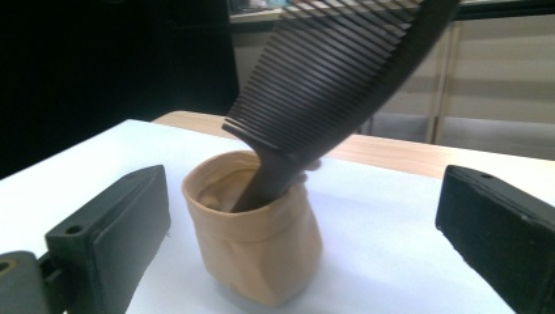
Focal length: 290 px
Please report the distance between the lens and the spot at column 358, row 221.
235 mm
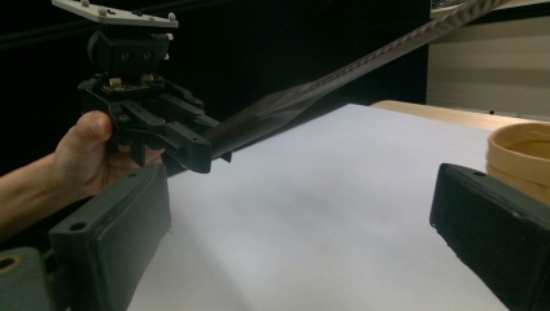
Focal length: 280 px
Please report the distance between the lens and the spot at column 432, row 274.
215 mm
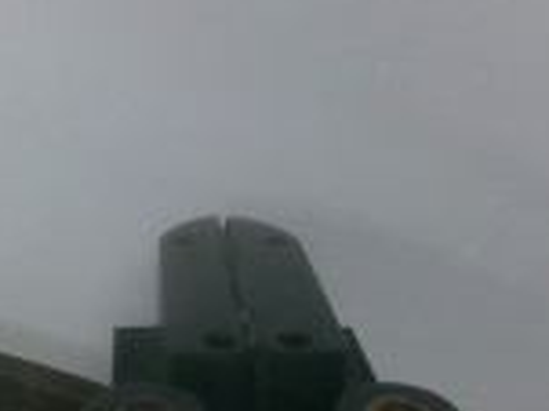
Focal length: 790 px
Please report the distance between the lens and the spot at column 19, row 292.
109 mm
